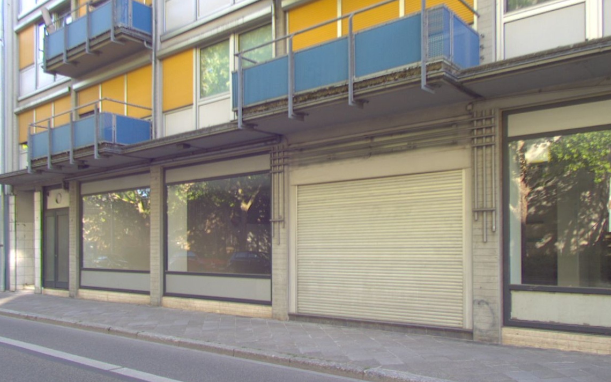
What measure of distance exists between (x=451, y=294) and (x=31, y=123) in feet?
49.1

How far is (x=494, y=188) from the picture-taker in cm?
813

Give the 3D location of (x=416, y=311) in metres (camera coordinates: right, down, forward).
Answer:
(1.79, 1.90, 8.73)

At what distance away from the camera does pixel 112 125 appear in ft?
40.2

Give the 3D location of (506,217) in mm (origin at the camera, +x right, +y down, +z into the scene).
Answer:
(2921, 388, 8075)

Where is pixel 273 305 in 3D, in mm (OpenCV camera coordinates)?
(-630, 2186, 10392)

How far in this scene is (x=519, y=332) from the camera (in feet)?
25.5

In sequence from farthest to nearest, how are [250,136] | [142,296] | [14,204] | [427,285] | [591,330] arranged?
[14,204]
[142,296]
[250,136]
[427,285]
[591,330]

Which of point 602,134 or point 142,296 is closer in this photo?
point 602,134

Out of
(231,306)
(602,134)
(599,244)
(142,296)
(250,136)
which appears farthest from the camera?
(599,244)

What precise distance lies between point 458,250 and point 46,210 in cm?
1340

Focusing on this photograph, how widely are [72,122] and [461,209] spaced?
9425mm

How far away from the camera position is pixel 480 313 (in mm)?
8087

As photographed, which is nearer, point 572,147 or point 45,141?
point 572,147

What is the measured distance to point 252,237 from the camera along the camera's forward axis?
2132cm

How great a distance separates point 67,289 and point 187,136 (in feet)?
25.4

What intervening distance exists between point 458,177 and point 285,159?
11.2 ft

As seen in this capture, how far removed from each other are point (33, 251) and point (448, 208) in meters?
15.2

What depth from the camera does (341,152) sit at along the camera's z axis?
32.3 feet

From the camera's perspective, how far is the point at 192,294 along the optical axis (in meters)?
12.1

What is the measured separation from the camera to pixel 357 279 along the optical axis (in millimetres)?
9455

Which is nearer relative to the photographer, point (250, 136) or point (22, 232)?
point (250, 136)

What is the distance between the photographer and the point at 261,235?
71.4ft
